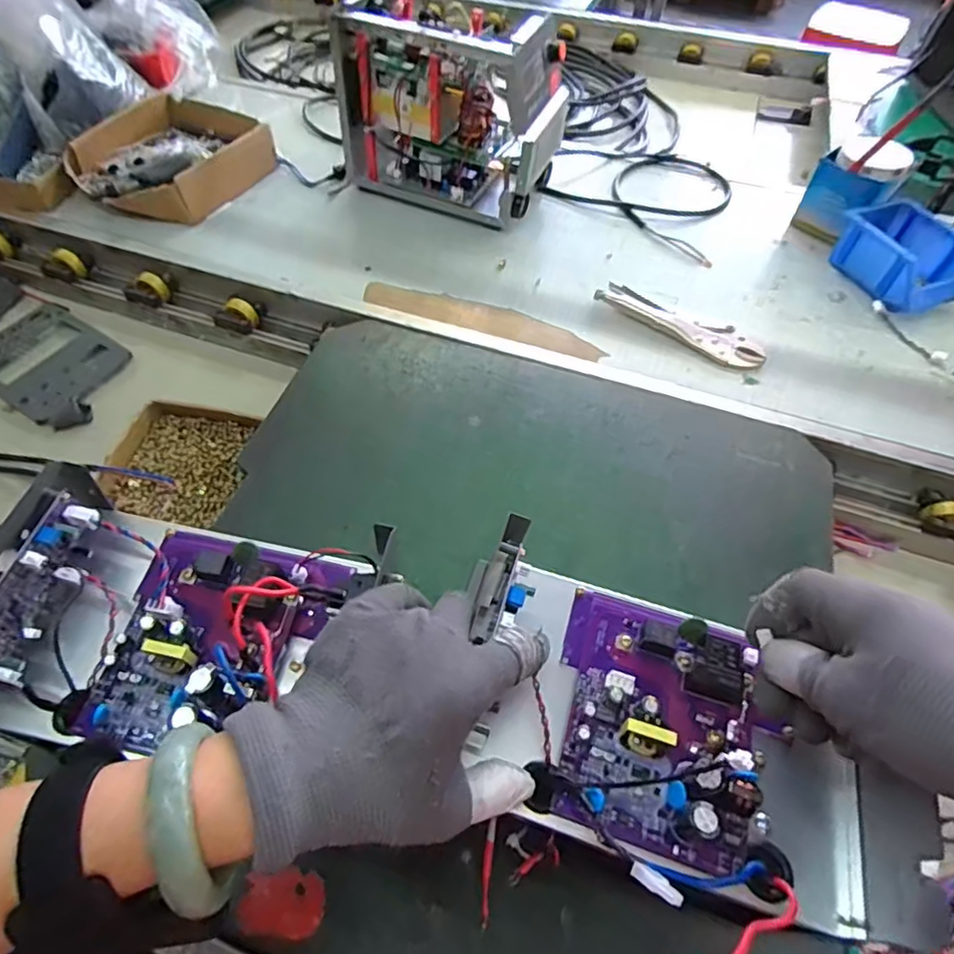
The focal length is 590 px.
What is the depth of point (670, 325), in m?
0.733
